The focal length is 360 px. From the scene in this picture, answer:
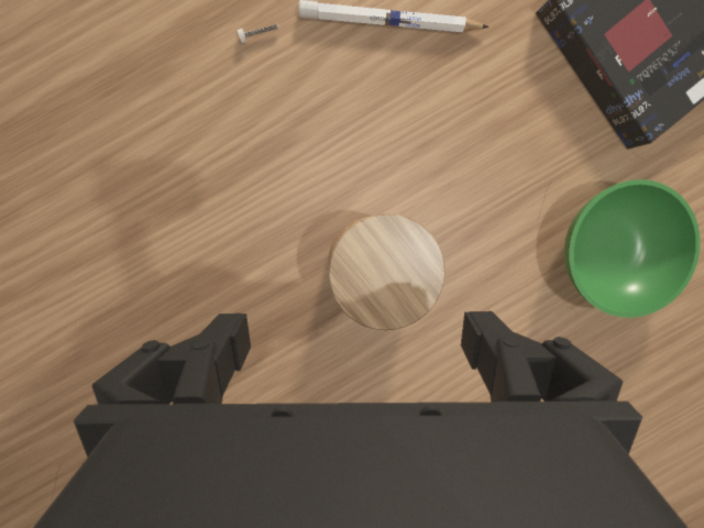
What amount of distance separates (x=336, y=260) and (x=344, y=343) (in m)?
0.089

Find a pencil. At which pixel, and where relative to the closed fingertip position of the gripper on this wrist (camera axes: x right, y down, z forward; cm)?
(386, 17), offset (2.0, -17.5, 8.9)

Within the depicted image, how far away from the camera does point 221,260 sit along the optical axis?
9.41 inches

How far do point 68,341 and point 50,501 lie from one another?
0.370 ft

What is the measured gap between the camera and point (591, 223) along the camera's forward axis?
0.818 feet

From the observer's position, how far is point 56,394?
0.790ft

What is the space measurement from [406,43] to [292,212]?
0.429ft

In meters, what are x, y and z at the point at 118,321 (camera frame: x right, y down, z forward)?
(-0.153, 0.038, 0.239)

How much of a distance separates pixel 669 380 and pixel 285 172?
1.037 feet

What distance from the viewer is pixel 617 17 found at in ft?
0.723

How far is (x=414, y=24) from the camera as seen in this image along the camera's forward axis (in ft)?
0.742

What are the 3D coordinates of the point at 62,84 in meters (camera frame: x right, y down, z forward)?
(-0.176, -0.109, 0.222)

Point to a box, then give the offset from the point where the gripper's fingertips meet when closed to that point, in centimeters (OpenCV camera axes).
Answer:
(634, 58), offset (17.2, -15.0, 9.0)

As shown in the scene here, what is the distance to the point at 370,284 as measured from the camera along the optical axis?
18.4 cm

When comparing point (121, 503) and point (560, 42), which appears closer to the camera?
point (121, 503)

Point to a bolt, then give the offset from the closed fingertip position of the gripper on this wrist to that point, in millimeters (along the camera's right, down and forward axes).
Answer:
(255, 32), offset (-60, -165, 88)

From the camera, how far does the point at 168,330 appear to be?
0.241 metres

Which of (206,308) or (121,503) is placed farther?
(206,308)

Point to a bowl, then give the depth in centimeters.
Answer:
(633,248), 25.3 centimeters

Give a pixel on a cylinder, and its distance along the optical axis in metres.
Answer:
[385,271], 0.184 metres

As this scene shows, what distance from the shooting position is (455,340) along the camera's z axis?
0.256 meters
